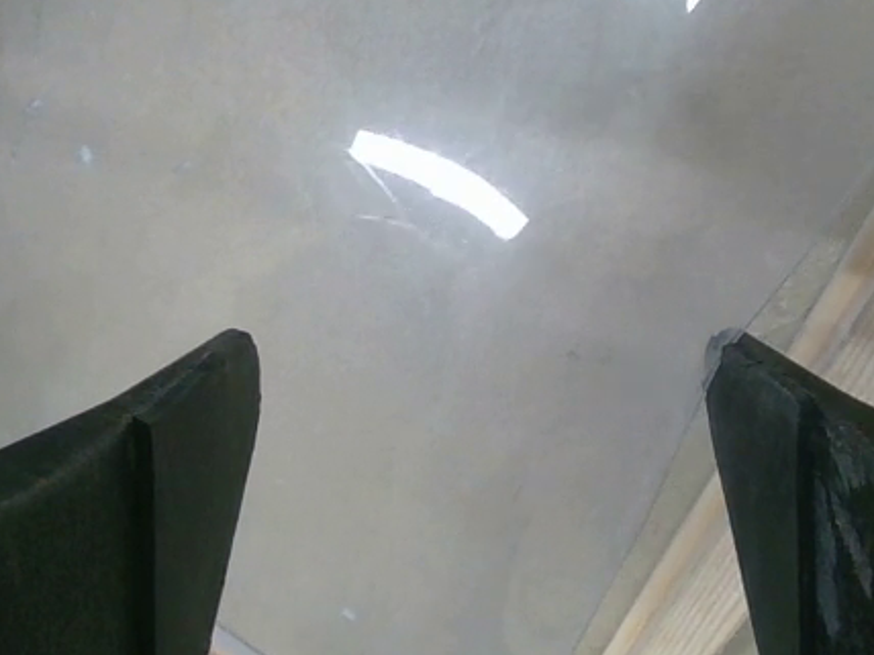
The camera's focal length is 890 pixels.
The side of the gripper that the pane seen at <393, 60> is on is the left.
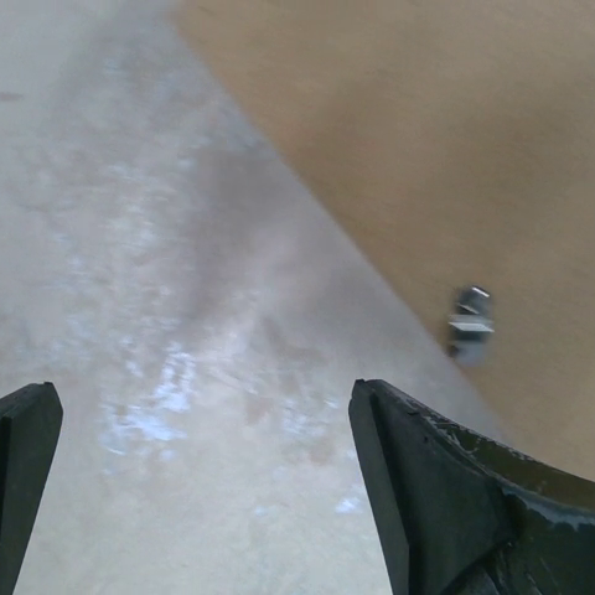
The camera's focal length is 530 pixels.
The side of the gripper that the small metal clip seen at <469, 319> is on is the right.
